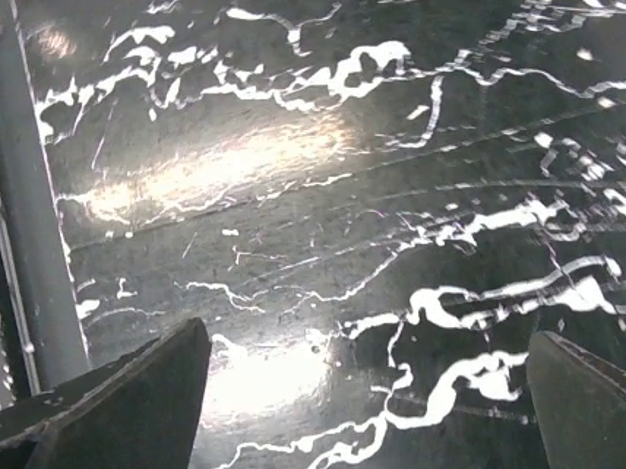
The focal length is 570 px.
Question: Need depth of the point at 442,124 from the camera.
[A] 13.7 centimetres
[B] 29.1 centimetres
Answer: [B] 29.1 centimetres

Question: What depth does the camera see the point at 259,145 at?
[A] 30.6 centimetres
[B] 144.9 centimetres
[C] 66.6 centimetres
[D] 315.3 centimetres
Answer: [A] 30.6 centimetres

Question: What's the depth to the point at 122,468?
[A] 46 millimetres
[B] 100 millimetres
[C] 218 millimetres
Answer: [B] 100 millimetres

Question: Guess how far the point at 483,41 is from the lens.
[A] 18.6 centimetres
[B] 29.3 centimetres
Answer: [B] 29.3 centimetres

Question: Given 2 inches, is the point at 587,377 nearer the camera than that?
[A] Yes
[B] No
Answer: [B] No

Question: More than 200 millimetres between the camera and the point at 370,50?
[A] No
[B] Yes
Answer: [B] Yes

